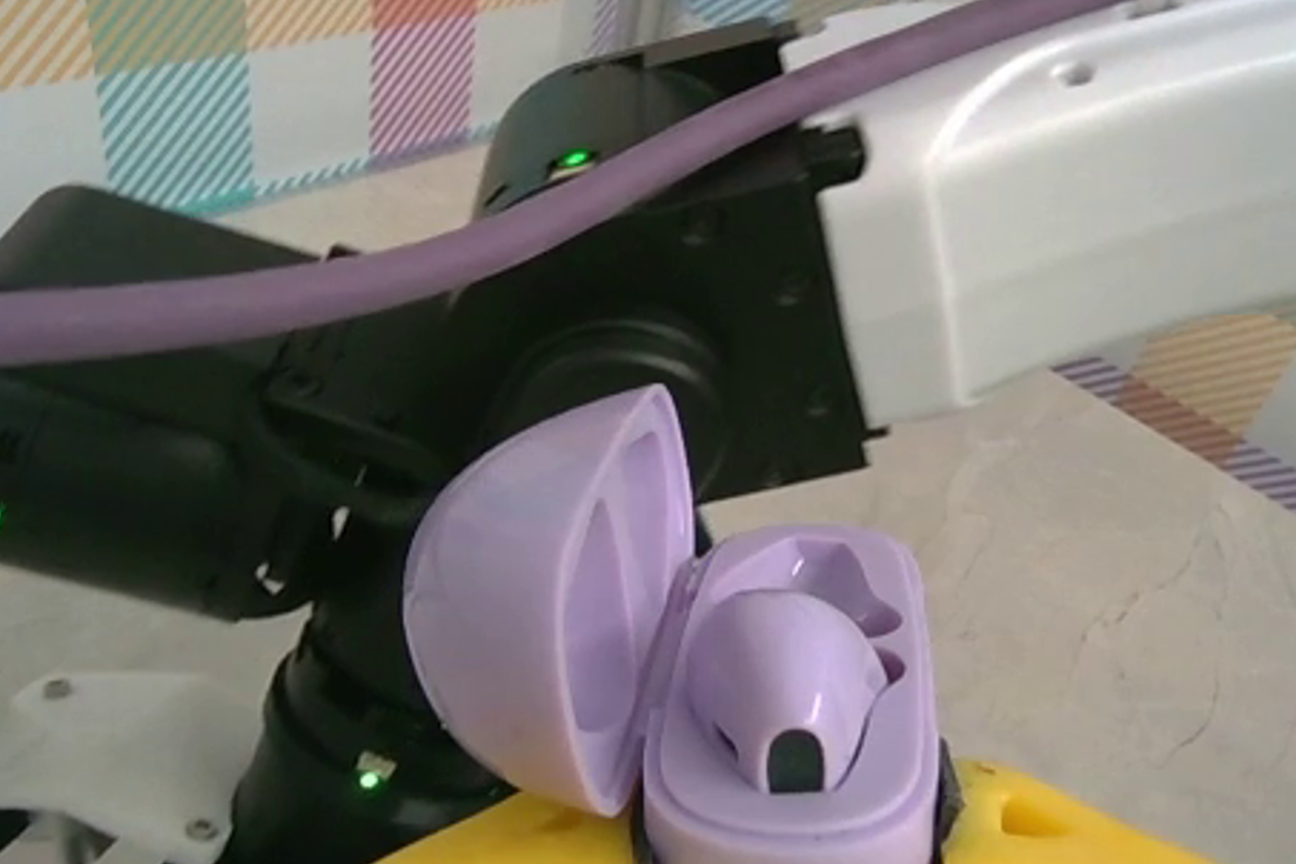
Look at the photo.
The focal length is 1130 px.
**Question:** how far away is the earbud at (788, 679) from the camera in this shot
A rough figure will do.
**Answer:** 7cm

**Question:** Planning a pinch grasp: is the earbud at (788, 679) narrower than the 3cm finger gap?
**Answer:** yes

**Question:** Give the depth of the lid at (553, 550) relative to the camera. A rough figure will do.
**Answer:** 7cm

